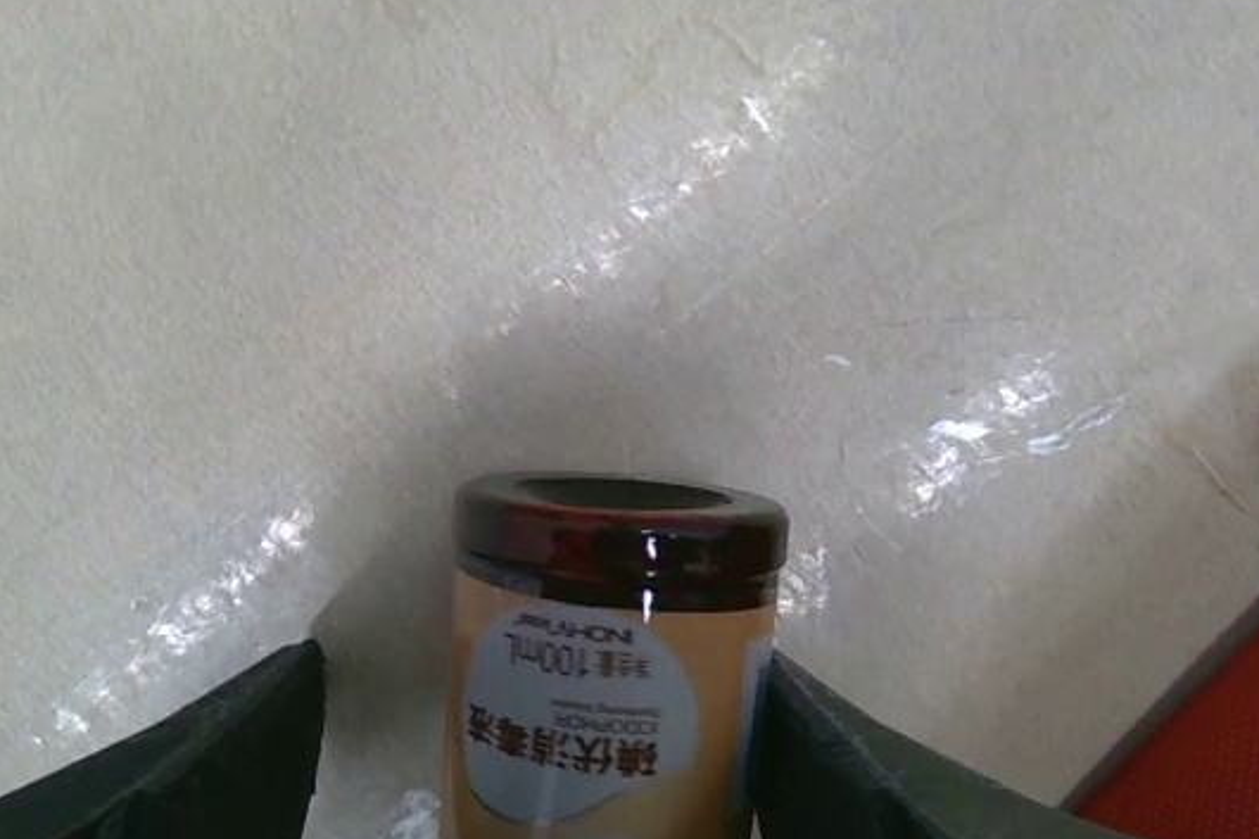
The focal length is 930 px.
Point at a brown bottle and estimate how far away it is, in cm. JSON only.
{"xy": [616, 597], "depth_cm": 11.0}
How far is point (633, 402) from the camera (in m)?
0.14
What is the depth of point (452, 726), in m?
0.12
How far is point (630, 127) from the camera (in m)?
0.14
